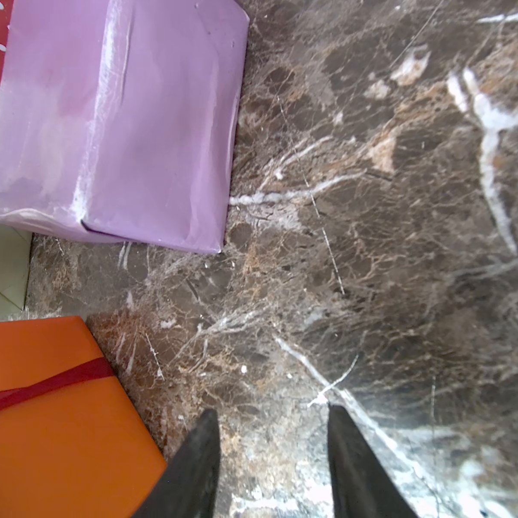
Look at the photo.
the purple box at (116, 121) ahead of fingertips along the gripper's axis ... 0.06 meters
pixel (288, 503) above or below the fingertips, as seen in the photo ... below
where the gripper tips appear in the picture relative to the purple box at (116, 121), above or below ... below
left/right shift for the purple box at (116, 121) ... left 0.06 meters
